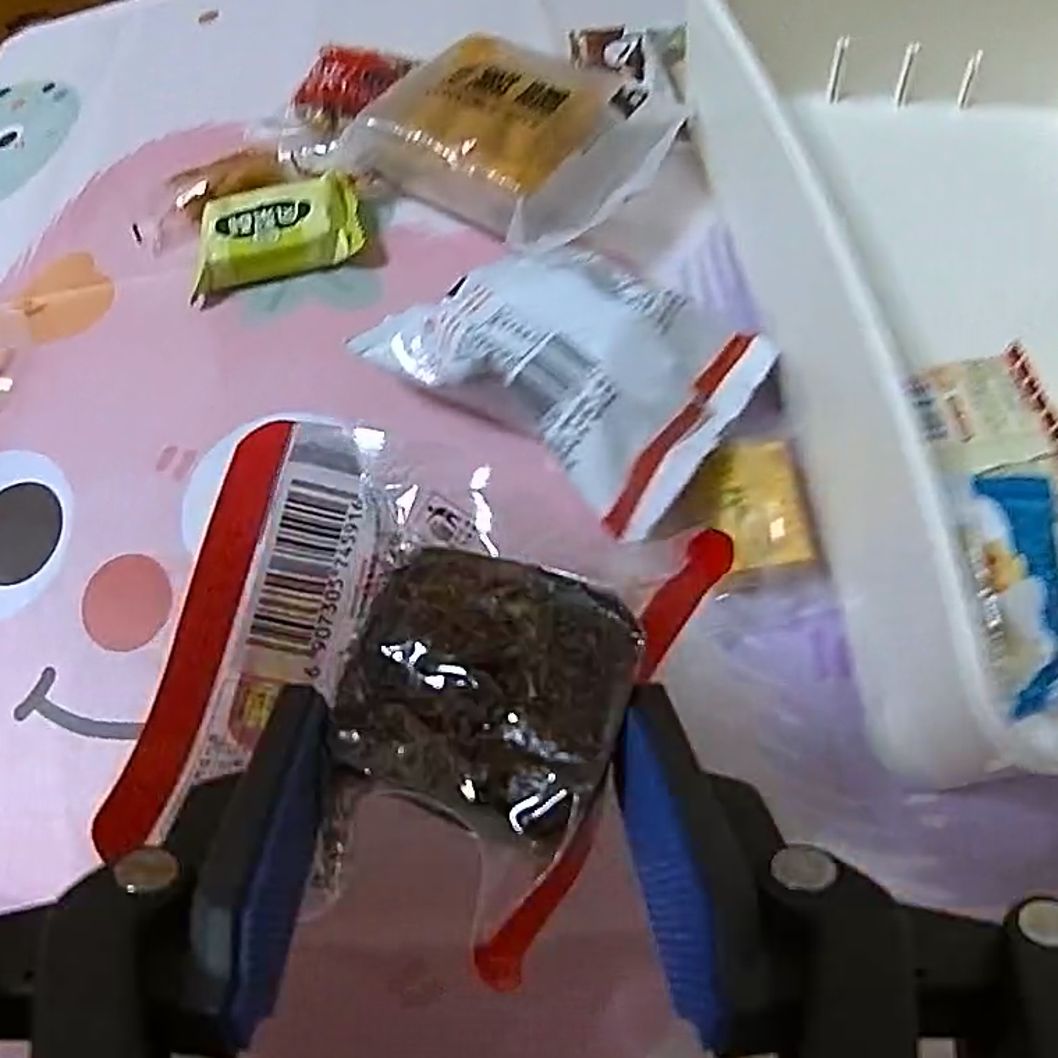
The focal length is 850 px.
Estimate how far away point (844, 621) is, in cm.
23.5
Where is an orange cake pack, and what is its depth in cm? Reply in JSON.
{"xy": [490, 120], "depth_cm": 29.3}
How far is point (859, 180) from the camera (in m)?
0.324
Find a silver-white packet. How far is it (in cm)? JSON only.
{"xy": [567, 364], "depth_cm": 23.0}
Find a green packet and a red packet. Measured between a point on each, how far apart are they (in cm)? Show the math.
Green packet: at (281, 231), depth ≈ 31.2 cm
Red packet: at (351, 78), depth ≈ 33.5 cm
Gap in the image plane ≈ 8.1 cm
Depth gap = 33.5 - 31.2 = 2.3 cm
Straight-line distance = √(gap in the image plane² + depth gap²) = √(8.1² + 2.3²) = 8.4 cm
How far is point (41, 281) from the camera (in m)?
0.338
